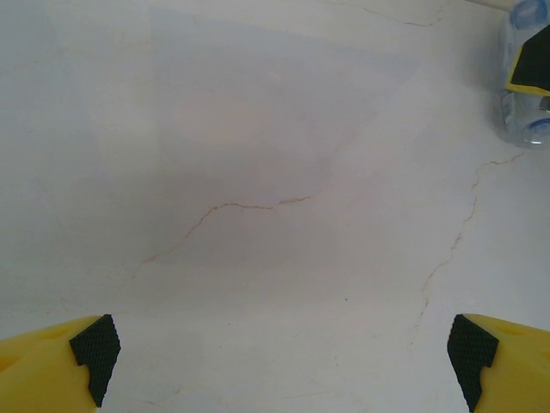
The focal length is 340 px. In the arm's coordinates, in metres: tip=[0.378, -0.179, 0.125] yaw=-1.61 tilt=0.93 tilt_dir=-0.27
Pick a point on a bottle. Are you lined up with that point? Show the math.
Bottle: pixel (526, 111)
Where the gripper would land, going straight down: (224, 349)
Offset right in the image ≈ 0.251 m
Offset up in the image ≈ 0.195 m
Image right, in the arm's axes = (cos(yaw), sin(yaw)) = (cos(-1.61), sin(-1.61)) = (-0.039, -0.999)
Image up, in the arm's axes = (-sin(yaw), cos(yaw)) = (0.999, -0.039)
Move = offset right × image right + offset up × image up = 0.251 × (-0.039, -0.999) + 0.195 × (0.999, -0.039) = (0.185, -0.258) m
Target = tip + move = (0.378, -0.179) + (0.185, -0.258) = (0.563, -0.437) m
Length of the move = √(0.185² + (-0.258)²) = 0.317 m
Lined up (within 0.02 m)? 0.317 ≥ 0.02, so no
